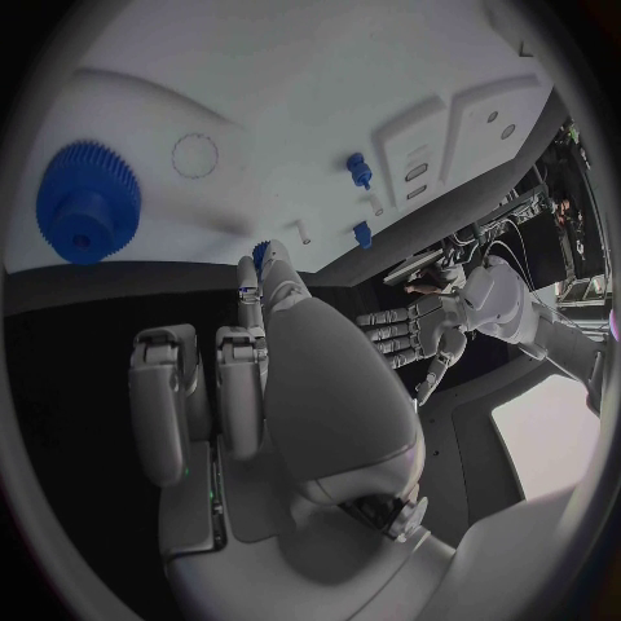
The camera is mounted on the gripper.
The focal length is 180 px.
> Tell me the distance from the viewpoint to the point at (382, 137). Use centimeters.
8.6 cm or so.
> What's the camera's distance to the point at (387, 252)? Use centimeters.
The depth is 40.2 cm.
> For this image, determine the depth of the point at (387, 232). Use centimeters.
Depth: 27.2 cm.
